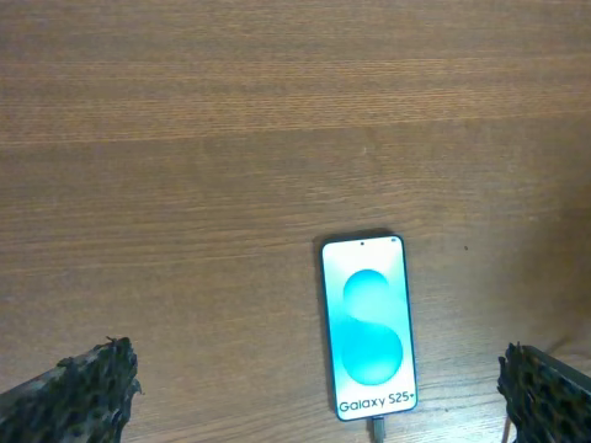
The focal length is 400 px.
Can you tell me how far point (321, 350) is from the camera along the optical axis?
13.89 inches

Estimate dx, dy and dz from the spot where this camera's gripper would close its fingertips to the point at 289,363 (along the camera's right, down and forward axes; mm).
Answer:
(-11, 90, 255)

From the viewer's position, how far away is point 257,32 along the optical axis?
355mm

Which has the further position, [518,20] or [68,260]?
[518,20]

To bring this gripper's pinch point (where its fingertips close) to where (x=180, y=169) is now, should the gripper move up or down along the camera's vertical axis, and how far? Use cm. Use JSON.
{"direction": "up", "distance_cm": 7.8}

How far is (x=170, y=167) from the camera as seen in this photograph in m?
0.34

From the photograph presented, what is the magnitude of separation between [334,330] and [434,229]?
131 mm

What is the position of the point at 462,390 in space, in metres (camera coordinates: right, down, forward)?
(0.157, 0.160, 0.364)

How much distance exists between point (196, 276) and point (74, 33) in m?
0.22

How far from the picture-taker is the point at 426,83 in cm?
37.0

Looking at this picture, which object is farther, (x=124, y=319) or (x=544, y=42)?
(x=544, y=42)

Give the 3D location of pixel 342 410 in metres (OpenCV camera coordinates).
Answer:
(0.041, 0.165, 0.344)

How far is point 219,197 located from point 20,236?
15.8 centimetres

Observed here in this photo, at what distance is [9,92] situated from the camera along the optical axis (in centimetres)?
33.5

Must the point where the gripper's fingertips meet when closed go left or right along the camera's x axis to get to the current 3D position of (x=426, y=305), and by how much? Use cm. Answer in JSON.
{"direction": "right", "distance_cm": 11.6}

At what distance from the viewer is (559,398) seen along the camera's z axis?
0.07m

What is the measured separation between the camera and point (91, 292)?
336 mm

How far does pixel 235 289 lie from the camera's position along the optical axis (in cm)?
34.8

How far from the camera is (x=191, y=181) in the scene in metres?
0.35

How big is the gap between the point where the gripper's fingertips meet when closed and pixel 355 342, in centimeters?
26.6

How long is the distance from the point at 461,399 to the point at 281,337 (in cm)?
18.1

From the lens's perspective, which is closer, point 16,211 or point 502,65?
point 16,211

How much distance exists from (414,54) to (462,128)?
0.08 meters

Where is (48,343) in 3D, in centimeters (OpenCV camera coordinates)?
(-19.6, 9.8, 33.2)

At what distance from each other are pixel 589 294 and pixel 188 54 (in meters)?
0.45
